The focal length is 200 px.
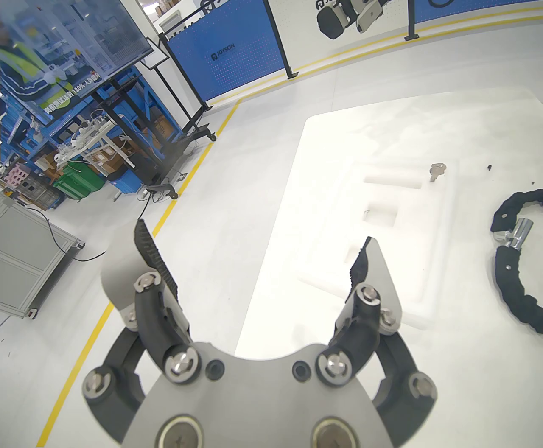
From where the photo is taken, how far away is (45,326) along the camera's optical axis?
1686 mm

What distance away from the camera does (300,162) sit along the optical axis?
568mm

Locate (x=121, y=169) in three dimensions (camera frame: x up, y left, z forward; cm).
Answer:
(74.3, 176.3, 252.7)

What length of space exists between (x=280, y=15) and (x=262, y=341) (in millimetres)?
3261

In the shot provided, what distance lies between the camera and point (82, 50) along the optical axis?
1.45 meters

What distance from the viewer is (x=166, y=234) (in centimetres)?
173.5

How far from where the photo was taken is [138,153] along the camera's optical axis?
6.960 feet

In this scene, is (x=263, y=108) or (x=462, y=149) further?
(x=263, y=108)

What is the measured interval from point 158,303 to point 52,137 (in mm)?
4554

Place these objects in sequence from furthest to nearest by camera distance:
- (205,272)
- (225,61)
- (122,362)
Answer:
(225,61)
(205,272)
(122,362)

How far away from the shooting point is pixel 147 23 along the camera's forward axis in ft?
8.07

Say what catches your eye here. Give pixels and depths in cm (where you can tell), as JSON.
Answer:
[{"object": "chain lock", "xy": [514, 272]}, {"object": "key", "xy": [436, 171], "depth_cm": 34.3}]

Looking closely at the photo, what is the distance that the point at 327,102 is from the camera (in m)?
1.92

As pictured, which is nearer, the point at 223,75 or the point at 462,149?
the point at 462,149

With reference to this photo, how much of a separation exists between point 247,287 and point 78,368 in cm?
130.8

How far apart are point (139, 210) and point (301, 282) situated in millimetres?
2388

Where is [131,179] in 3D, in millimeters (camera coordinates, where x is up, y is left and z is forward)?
(622, 1645, 2552)

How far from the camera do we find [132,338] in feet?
0.26
